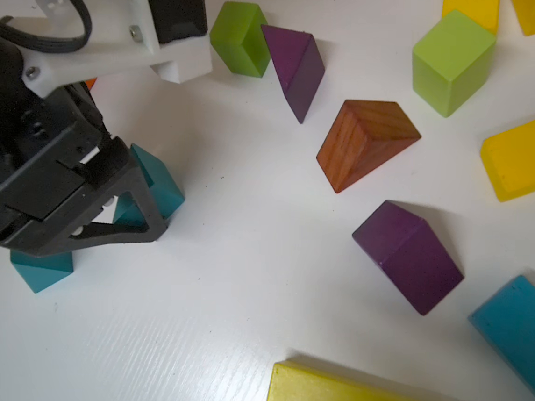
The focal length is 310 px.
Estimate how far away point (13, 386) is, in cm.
23.3
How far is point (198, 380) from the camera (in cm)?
19.3
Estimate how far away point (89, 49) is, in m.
0.14
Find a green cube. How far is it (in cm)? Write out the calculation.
Pixel: (453, 53)
Endpoints: (426, 34), (479, 87)
Apparent size = sqrt((479 - 426)^2 + (87 - 34)^2) = 75 px
Actual size ≈ 4.0 cm
Distance = focal length * actual size / apparent size = 310 * 4.0 / 75 = 16.5 cm
